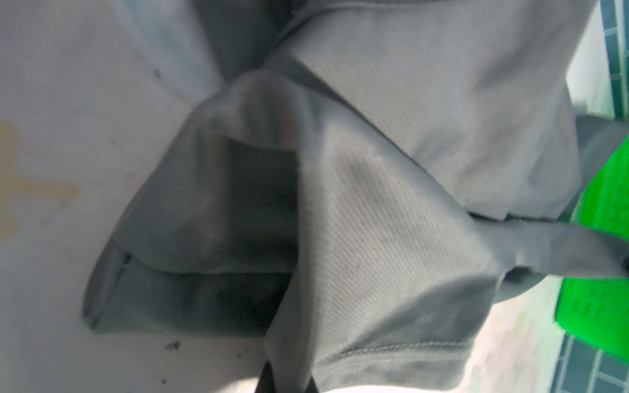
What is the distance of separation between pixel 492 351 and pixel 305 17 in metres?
0.370

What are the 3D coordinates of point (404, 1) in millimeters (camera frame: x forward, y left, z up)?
(77, -23, 48)

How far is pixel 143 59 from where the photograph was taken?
64 mm

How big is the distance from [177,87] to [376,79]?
0.055 meters

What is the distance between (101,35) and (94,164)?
28mm

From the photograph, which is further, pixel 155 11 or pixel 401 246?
pixel 401 246

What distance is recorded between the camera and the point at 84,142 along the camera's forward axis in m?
0.057

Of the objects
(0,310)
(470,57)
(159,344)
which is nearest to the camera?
(0,310)

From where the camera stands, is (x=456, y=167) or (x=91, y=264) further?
(x=456, y=167)

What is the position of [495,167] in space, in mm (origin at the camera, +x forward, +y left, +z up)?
(119, -74, 11)

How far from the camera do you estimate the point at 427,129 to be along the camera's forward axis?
9.2 cm

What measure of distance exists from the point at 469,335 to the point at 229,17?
15.4 cm

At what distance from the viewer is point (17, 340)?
0.050 m

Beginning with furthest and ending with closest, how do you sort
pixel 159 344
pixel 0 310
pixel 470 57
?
pixel 470 57 > pixel 159 344 > pixel 0 310

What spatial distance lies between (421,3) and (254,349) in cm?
11.6

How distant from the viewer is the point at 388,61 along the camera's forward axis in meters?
0.078

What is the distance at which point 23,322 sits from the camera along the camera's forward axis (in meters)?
0.051

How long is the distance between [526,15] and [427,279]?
0.298 ft

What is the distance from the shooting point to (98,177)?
0.059 meters

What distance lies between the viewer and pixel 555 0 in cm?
10.7

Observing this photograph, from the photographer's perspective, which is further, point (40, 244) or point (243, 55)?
point (243, 55)

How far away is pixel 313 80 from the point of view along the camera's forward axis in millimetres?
71

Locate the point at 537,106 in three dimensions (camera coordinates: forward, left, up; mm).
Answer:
(116, -86, 32)
